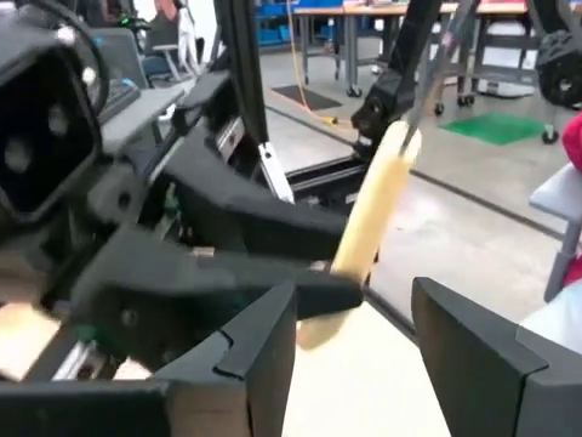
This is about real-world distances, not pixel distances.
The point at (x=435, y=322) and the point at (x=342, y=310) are 4.0 cm apart.
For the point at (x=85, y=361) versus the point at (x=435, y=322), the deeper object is the point at (x=85, y=361).
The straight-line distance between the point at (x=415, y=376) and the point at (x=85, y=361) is 27.3 cm.
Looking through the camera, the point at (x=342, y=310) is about 12.2 cm away.
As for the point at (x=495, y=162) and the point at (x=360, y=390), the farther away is the point at (x=495, y=162).
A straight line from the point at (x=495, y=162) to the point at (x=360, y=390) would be 303.2 cm long.
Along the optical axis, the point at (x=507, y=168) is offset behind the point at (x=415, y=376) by 243.7 cm.
